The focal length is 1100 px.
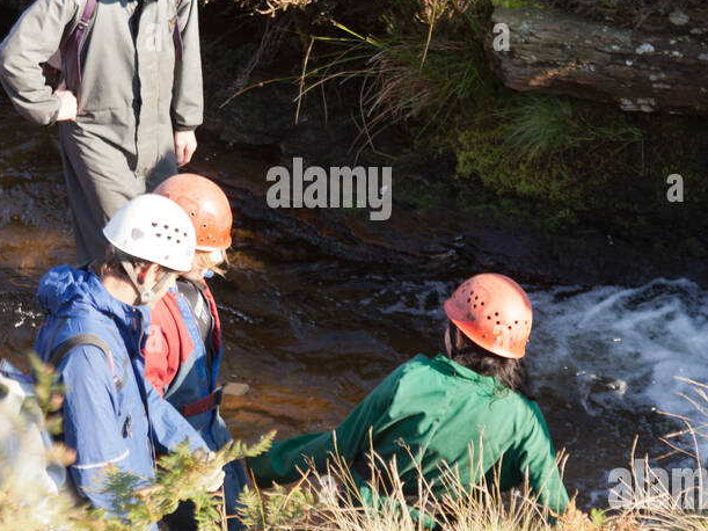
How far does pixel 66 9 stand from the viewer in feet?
17.5

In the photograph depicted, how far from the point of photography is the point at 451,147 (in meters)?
7.43

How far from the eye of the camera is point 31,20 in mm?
5271

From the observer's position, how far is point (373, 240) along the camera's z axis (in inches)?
287

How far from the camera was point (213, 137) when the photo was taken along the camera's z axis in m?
8.12

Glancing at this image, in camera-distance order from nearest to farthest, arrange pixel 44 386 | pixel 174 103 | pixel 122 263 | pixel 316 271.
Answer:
pixel 44 386 → pixel 122 263 → pixel 174 103 → pixel 316 271

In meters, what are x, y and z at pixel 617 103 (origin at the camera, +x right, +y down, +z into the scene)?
(1.65, -1.01, 6.89)

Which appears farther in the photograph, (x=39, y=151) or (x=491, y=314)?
(x=39, y=151)

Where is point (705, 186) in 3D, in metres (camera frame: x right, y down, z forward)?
(2.23, -0.51, 7.01)

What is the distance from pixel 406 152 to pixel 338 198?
56 centimetres

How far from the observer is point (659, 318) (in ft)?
21.5

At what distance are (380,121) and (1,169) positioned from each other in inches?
109

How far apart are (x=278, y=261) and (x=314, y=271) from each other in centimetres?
27

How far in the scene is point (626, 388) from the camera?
6133mm

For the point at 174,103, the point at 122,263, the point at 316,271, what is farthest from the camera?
the point at 316,271

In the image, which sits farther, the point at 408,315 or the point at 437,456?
the point at 408,315

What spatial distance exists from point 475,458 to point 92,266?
1.65 m

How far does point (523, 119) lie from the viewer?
280 inches

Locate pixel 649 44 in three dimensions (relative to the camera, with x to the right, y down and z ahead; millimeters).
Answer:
(1781, -1332, 6634)

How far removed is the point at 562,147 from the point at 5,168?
156 inches

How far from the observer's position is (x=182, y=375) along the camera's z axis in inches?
173

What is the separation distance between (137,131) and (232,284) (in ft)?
5.08

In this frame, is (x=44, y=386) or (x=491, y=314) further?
(x=491, y=314)
